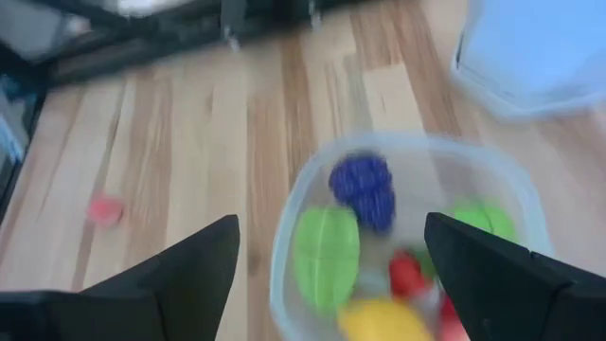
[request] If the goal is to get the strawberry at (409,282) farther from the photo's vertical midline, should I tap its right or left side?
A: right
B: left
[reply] B
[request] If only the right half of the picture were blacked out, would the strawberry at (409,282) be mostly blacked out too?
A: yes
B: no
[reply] A
